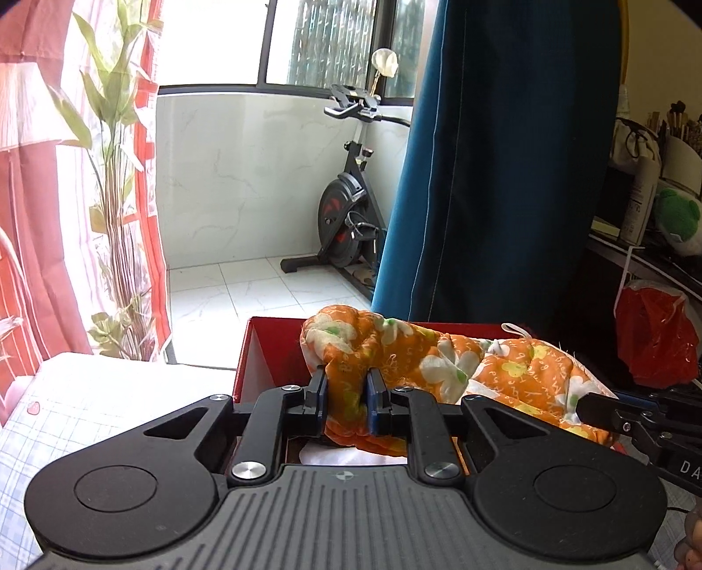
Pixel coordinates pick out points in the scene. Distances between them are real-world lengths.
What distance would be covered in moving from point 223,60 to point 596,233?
192.1 cm

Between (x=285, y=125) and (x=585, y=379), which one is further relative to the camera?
(x=285, y=125)

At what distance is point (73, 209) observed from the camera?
0.393m

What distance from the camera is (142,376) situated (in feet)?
1.209

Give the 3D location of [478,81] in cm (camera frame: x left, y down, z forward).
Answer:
(-15.0, -24.2, 28.9)

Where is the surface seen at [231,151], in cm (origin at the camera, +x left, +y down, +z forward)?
(62.3, -79.2, 160.0)

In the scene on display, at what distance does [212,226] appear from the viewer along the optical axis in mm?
1747

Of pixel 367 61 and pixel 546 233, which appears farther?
pixel 367 61

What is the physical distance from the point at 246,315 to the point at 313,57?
1.616 m

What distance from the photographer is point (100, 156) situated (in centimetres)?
44.3

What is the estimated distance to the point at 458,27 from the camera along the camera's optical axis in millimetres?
255

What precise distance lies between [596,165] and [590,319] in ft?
1.000

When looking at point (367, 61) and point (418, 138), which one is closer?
point (418, 138)

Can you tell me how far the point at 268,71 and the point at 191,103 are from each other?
0.506 meters

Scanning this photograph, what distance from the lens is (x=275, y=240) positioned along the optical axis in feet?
6.452

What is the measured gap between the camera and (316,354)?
149 mm

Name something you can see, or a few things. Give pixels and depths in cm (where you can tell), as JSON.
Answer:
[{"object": "exercise bike", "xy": [351, 219], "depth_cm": 128.9}, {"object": "dark blue curtain", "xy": [505, 176], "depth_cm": 34.6}, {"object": "open red cardboard box", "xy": [268, 351], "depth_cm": 30.8}, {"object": "blue checked cloth", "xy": [66, 421]}]

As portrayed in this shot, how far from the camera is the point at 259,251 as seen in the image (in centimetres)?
195.1
